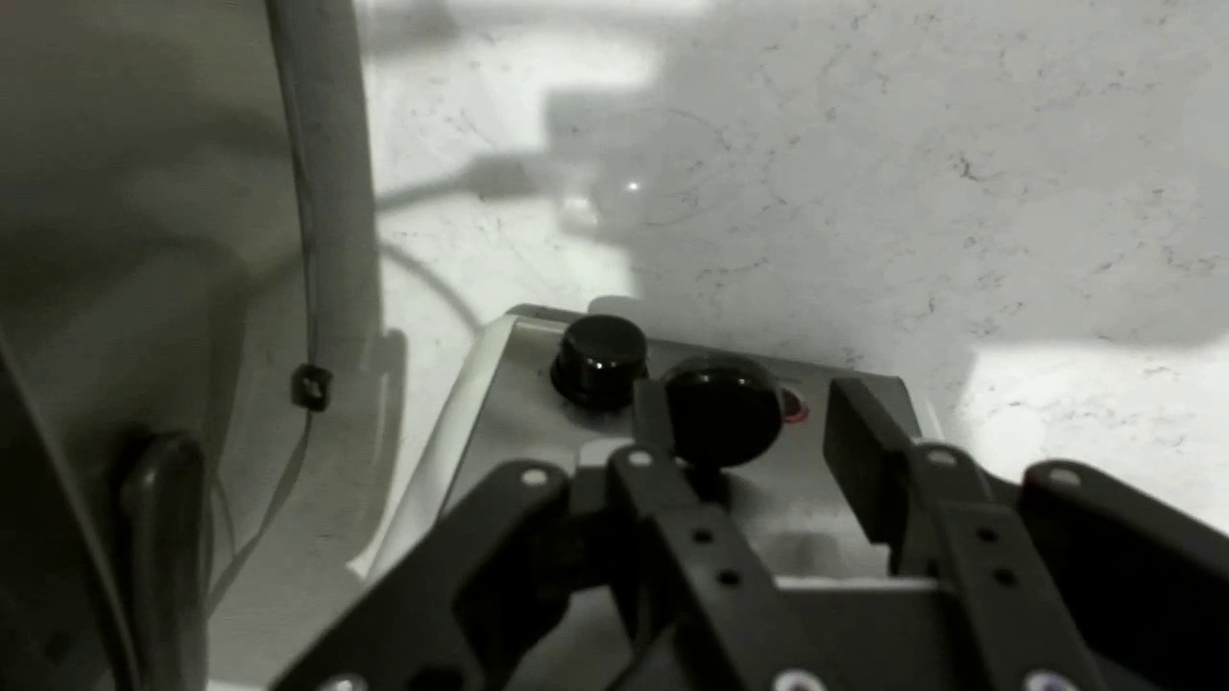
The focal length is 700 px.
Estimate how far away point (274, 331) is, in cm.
20.2
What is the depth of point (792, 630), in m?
0.076
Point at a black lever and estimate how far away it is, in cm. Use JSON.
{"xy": [731, 408], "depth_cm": 16.4}
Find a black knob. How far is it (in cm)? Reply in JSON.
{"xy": [603, 355], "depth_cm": 19.9}
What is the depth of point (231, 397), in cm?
18.7
